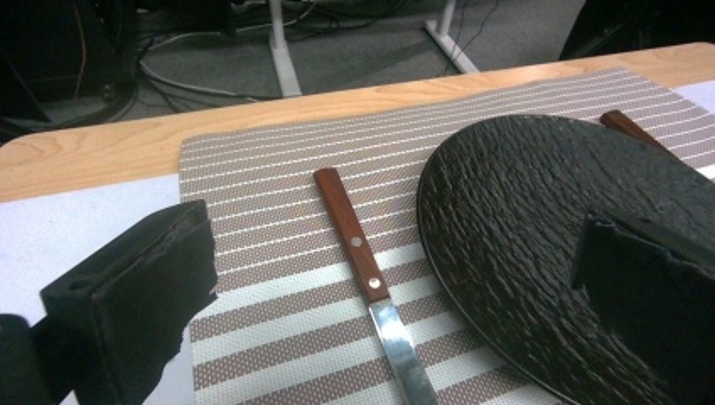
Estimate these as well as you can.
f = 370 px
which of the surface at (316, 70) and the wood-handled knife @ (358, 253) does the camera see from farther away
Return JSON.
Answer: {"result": "surface at (316, 70)"}
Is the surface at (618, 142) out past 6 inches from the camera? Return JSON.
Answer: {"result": true}
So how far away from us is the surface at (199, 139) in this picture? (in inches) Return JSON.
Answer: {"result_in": 11.2}
